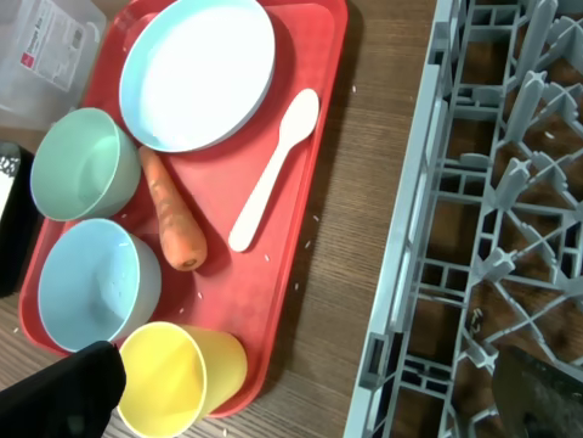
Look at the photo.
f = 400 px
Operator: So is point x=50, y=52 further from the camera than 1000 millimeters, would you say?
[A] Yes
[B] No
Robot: [B] No
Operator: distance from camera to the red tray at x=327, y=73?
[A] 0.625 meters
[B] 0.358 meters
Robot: [B] 0.358 meters
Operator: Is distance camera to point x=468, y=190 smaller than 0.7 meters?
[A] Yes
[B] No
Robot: [A] Yes
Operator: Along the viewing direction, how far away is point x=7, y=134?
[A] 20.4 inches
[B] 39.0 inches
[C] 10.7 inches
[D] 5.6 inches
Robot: [A] 20.4 inches
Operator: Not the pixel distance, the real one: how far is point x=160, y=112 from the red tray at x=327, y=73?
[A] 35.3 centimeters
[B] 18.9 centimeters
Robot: [B] 18.9 centimeters
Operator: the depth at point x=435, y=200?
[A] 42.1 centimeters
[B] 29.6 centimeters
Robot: [B] 29.6 centimeters
